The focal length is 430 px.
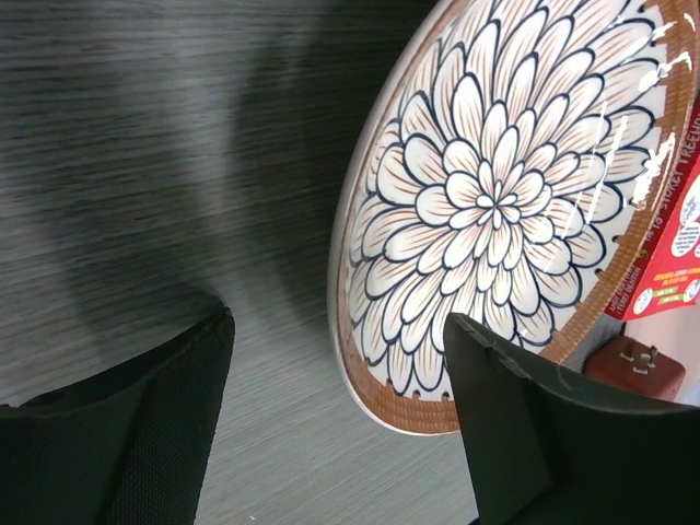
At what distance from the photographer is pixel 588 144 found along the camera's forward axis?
212 millimetres

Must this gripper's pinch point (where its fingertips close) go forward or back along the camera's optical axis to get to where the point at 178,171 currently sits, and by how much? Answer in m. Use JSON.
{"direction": "back", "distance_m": 0.029}

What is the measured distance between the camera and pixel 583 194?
0.23 meters

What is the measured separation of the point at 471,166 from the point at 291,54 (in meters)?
0.09

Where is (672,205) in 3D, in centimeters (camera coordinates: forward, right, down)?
(30.0, 22.7, -4.2)

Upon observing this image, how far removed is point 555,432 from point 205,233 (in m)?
0.11

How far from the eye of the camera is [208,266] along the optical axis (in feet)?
0.45

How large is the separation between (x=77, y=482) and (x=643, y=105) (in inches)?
9.85

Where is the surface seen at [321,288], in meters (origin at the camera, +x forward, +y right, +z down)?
(0.168, -0.012, 0.009)

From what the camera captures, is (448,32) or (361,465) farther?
(361,465)

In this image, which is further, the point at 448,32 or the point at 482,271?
the point at 482,271

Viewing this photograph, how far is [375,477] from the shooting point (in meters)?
0.25

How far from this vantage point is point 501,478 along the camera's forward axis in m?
0.10

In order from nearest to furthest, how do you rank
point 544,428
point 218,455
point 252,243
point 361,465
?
point 544,428
point 252,243
point 218,455
point 361,465

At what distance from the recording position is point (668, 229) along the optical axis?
0.31m

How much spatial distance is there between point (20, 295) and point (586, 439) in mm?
132

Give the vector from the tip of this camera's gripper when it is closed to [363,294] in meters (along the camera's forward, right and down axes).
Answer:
(0.011, 0.008, -0.007)

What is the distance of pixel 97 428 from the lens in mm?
65

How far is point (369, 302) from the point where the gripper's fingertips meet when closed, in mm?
21

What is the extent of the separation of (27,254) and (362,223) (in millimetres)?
96

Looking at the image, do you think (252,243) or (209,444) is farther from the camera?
(252,243)

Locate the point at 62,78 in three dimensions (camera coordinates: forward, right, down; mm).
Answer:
(98, -66, -43)

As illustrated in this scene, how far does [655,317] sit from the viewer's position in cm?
40.2

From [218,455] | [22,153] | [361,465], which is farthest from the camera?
[361,465]

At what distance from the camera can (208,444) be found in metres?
0.12

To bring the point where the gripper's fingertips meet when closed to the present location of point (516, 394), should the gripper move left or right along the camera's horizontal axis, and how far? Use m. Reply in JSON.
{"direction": "right", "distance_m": 0.038}

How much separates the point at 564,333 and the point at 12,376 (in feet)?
0.81
